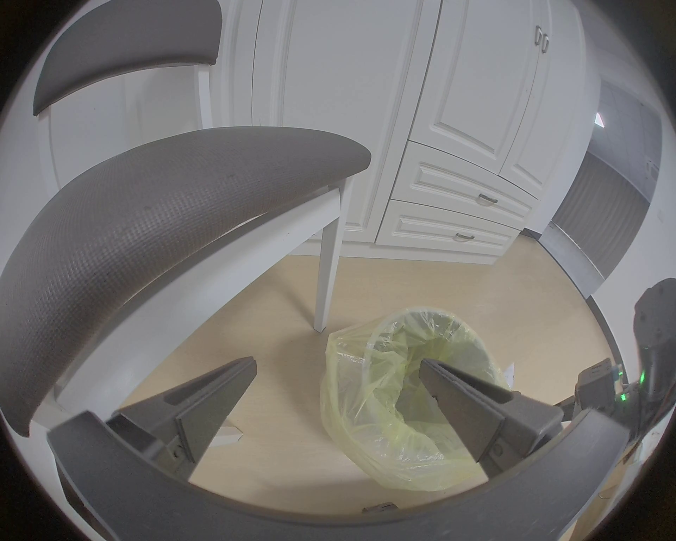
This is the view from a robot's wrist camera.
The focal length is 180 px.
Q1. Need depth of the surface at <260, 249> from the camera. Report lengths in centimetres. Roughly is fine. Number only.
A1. 14

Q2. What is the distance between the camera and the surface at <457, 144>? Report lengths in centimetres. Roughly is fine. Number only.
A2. 41

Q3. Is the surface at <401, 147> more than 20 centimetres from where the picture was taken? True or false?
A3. True

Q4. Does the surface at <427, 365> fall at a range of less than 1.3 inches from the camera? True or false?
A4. False

